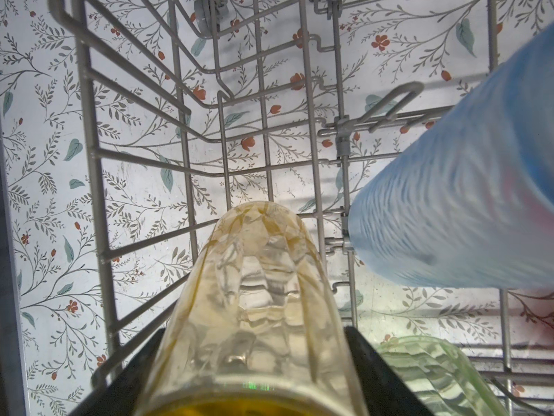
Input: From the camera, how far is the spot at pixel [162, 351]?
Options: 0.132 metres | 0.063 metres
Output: 0.063 metres
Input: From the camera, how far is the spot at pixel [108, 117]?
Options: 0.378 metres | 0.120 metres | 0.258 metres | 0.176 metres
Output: 0.258 metres
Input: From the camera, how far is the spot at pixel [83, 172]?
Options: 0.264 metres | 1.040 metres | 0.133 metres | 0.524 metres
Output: 0.264 metres
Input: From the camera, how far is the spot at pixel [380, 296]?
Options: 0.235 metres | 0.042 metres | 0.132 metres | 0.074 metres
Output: 0.235 metres
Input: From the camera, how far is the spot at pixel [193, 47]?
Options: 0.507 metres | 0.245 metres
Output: 0.245 metres
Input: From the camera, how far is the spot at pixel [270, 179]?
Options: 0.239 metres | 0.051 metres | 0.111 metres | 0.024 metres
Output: 0.239 metres
